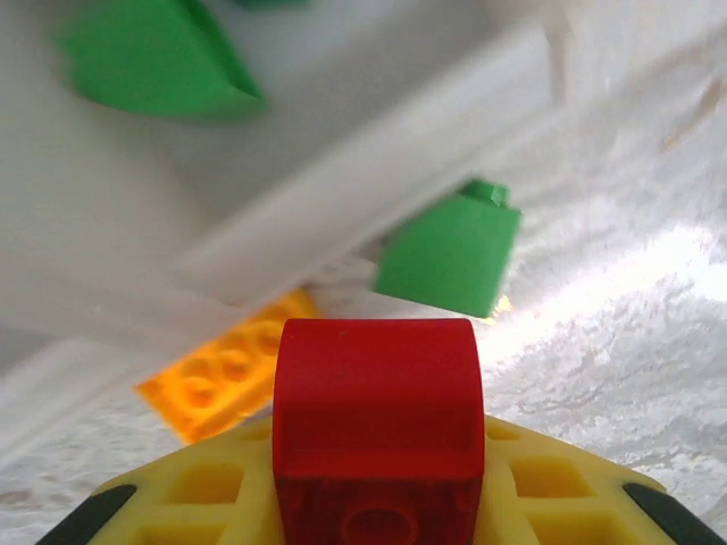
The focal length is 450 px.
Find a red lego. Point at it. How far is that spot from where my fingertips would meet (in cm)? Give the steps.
Where the fingertips would meet: at (375, 440), depth ≈ 9.3 cm
Red lego: at (379, 396), depth ≈ 6.7 cm
Forward = object depth - fingertip depth = 6.7 - 9.3 = -2.6 cm
Right of the fingertips ≈ 0.0 cm
Down from the fingertips ≈ -1.7 cm
Straight-line distance = √(forward² + right² + down²) = √((-2.6)² + 0.0² + (-1.7)²) = 3.1 cm
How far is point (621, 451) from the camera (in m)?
0.156
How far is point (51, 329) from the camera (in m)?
0.093
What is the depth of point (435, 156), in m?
0.100
